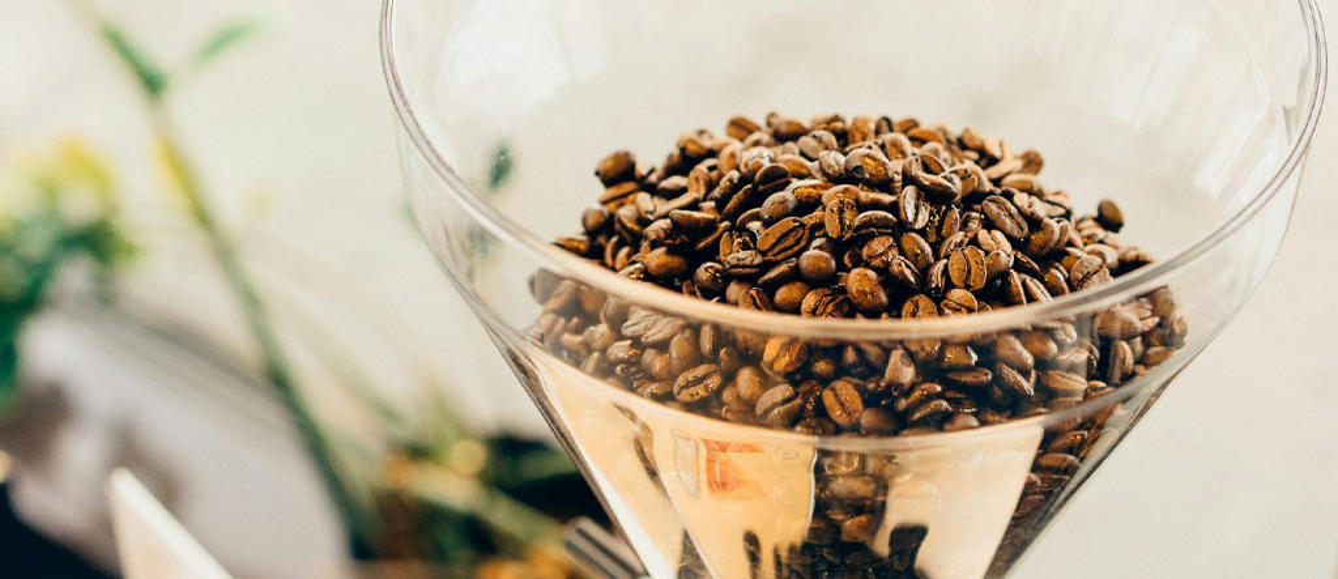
### What depth would a depth sensor at the camera report for the green stem at (258, 328)?
From the viewpoint of this photo, the green stem at (258, 328) is 463 millimetres away.

### Length of the straight line joining the green stem at (258, 328) and point (642, 358)?
The actual distance between the green stem at (258, 328) and point (642, 358) is close to 307 millimetres.

### How far back from the lens is point (1289, 365)?
Along the camera's viewing axis, point (1289, 365) is 324 millimetres out.

### Tell me the distance from the viewpoint to point (1065, 13).
Along the camera's viewing axis, point (1065, 13) is 250 millimetres out.

### Could you figure out which of point (642, 358) and point (342, 145) is farther away?
Comparing point (642, 358) with point (342, 145), the object at greater depth is point (342, 145).

### How much distance lies between point (1289, 365) and point (342, 145), point to point?
Taking depth into account, point (1289, 365) and point (342, 145) are 338 millimetres apart.

